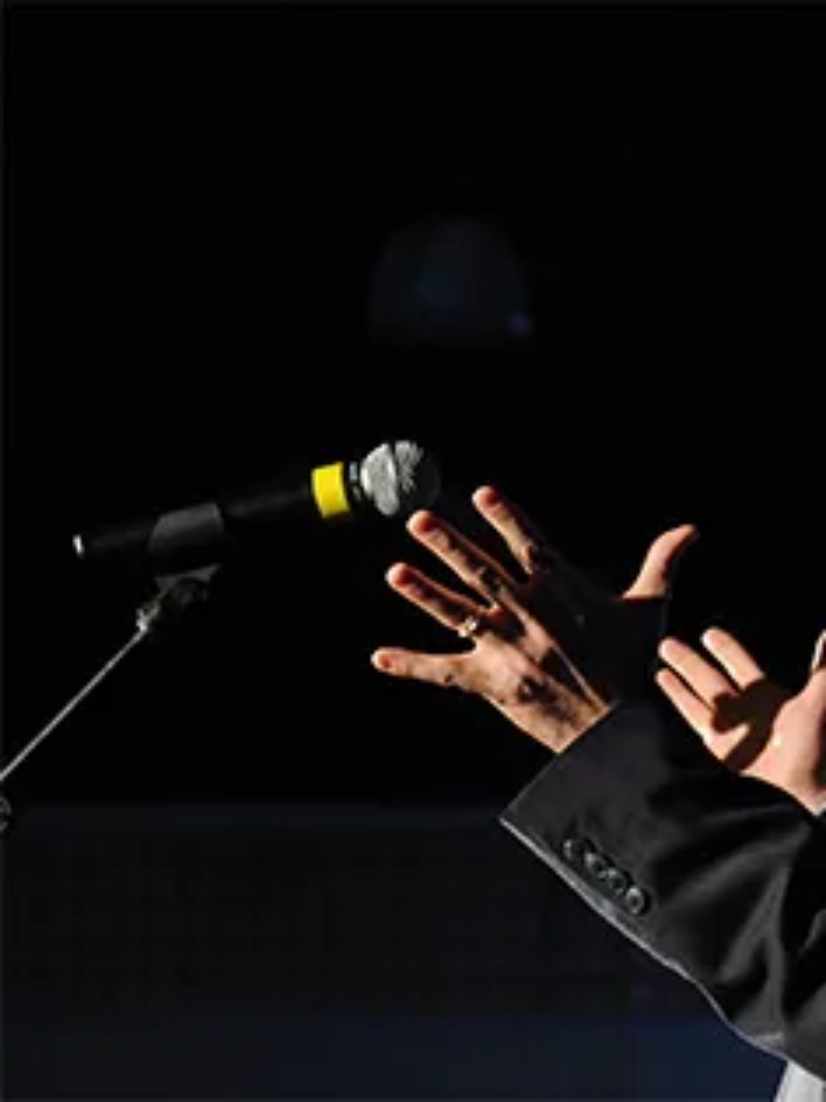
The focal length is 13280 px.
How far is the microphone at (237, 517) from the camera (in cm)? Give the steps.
Opposite edges: (82, 561), (431, 457)
Real size parallel to the image plane ≈ 19.5 cm
Size in the image = √((431 - 82)² + (561 - 457)²) = 364 px
Depth = focal length · real size / size in the image = 13280 · 19.5 / 364 = 711.4 cm
